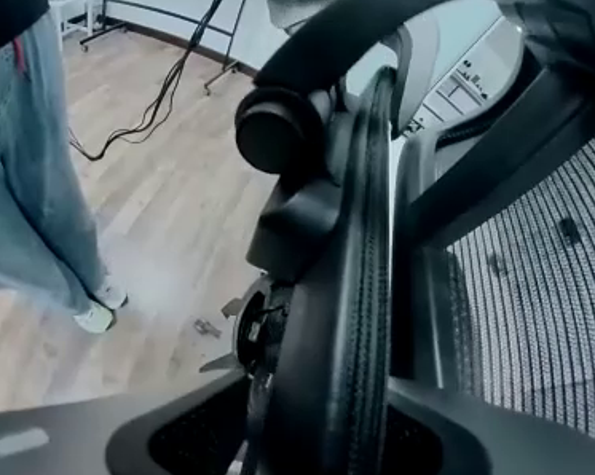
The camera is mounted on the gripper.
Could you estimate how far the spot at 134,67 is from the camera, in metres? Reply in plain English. From the viewpoint of this photo, the spot at 134,67 is 1.440 metres away.
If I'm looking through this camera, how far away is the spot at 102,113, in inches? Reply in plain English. The distance between the lens and the spot at 102,113 is 45.2 inches.
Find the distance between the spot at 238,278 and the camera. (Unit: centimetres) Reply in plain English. Seen from the camera, the spot at 238,278 lies at a depth of 108.3 centimetres.
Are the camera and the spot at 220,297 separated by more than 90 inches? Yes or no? no
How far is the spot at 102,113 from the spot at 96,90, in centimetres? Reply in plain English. The 3D distance between the spot at 102,113 and the spot at 96,90 comes to 29.5 centimetres.
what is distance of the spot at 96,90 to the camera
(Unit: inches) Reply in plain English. The estimated depth of the spot at 96,90 from the camera is 47.4 inches.
